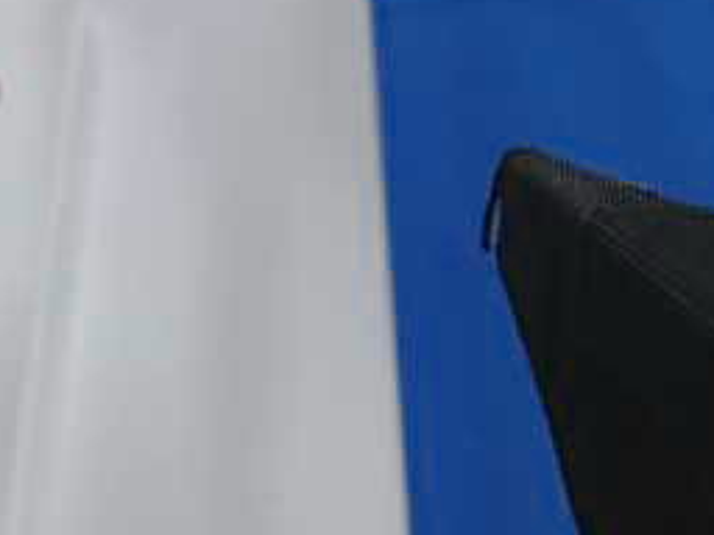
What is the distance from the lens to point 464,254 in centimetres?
44.6

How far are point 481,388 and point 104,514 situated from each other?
9.2 centimetres

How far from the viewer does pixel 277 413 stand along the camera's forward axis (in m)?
0.409

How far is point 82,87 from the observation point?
0.470m

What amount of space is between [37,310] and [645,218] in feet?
0.935

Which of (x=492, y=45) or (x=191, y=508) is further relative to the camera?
(x=492, y=45)

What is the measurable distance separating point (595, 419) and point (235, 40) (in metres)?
0.361

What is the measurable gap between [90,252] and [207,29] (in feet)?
0.285

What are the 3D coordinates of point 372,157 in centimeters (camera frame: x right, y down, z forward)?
(0.4, -2.8, 46.2)

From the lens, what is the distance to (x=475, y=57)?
1.619 ft

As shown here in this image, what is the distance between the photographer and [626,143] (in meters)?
0.472

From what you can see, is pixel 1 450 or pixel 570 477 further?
pixel 1 450

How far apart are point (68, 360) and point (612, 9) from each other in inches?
7.49

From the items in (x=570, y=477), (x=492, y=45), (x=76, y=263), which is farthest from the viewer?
(x=492, y=45)

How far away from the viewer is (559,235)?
0.476 feet

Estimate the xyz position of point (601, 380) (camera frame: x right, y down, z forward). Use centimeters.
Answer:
(1.9, 0.9, 14.4)

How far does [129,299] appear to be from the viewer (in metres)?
0.431

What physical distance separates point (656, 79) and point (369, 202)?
0.092m

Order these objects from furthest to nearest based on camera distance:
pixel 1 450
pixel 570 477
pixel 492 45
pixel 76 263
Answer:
pixel 492 45 > pixel 76 263 > pixel 1 450 > pixel 570 477

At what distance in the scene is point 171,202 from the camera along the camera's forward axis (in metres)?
0.453

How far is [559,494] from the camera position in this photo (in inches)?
15.75

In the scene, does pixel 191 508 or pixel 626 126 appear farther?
pixel 626 126

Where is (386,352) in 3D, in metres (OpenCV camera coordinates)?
(0.007, 0.020, 0.420)
